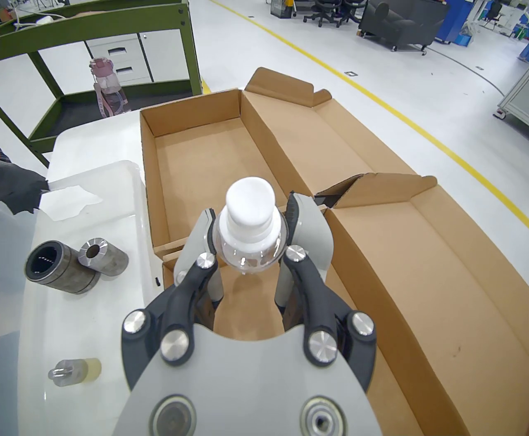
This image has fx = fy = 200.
gripper opening for the grey metal bush seen at (103, 256) (millimeters): 40
the dark sleeve seen at (62, 268) distance from the small pin seen at (74, 372) (millimeters): 112
the grey metal bush seen at (103, 256) actual length (millimeters): 61
front-most of the small pin seen at (74, 372), the dark sleeve seen at (62, 268): small pin
